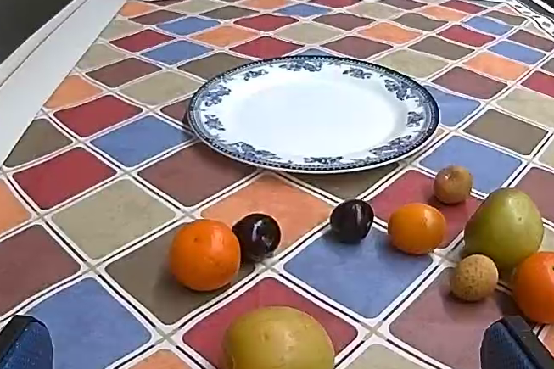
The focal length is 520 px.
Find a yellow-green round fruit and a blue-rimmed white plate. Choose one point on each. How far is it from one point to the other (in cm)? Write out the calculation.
Yellow-green round fruit: at (279, 352), depth ≈ 20.5 cm
Blue-rimmed white plate: at (303, 114), depth ≈ 45.7 cm
Difference across the image ≈ 12.7 cm
Depth difference = 45.7 - 20.5 = 25.2 cm
Distance = √(difference across the image² + depth difference²) = √(12.7² + 25.2²) = 28.2 cm
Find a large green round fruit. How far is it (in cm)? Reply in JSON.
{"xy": [506, 230], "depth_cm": 27.0}
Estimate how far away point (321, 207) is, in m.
0.35
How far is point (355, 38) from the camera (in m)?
0.64
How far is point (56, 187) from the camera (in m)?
0.38
